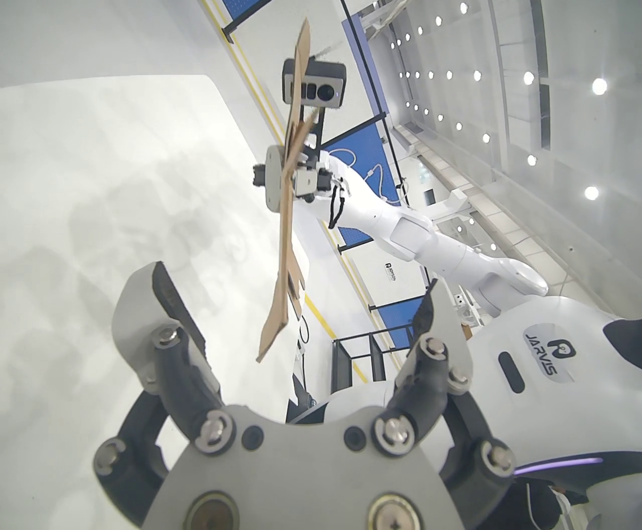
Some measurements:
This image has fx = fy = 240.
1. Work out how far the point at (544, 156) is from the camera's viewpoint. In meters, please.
The camera is 3.520 m from the point at (544, 156).
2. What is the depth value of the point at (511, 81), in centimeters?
The depth is 348.5 cm.
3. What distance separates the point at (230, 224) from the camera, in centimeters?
Roughly 47.9 cm from the viewpoint.
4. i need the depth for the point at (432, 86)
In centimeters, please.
Depth: 535.3 cm.
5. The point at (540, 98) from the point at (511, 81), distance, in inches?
Estimated: 23.4 in.
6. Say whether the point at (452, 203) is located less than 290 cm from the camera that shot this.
No
